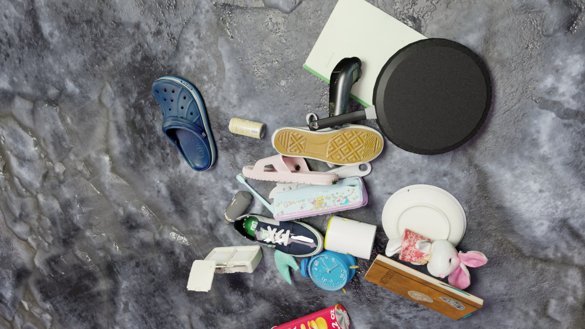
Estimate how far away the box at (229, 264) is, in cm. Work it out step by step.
Edge pixels: (187, 282), (261, 250)
True size parallel to the image plane: about 20.4 cm
Size in pixels = sqrt((261 - 187)^2 + (282 - 250)^2) = 81 px
Focal length: about 420 px
Distance from the camera = focal length * true size / size in pixels = 420 * 20.4 / 81 = 105.8 cm
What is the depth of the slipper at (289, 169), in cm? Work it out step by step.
Edge pixels: (242, 169), (338, 177)
True size parallel to the image plane: about 22.0 cm
Size in pixels = sqrt((338 - 242)^2 + (177 - 169)^2) = 96 px
Distance from the camera = focal length * true size / size in pixels = 420 * 22.0 / 96 = 96.2 cm
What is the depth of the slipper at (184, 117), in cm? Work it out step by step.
Edge pixels: (172, 76), (197, 171)
True size parallel to the image plane: about 24.0 cm
Size in pixels = sqrt((197 - 172)^2 + (171 - 76)^2) = 98 px
Distance from the camera = focal length * true size / size in pixels = 420 * 24.0 / 98 = 102.9 cm
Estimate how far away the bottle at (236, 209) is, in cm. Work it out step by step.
Edge pixels: (248, 192), (226, 223)
True size parallel to the image plane: about 10.1 cm
Size in pixels = sqrt((248 - 226)^2 + (223 - 192)^2) = 38 px
Distance from the camera = focal length * true size / size in pixels = 420 * 10.1 / 38 = 111.6 cm
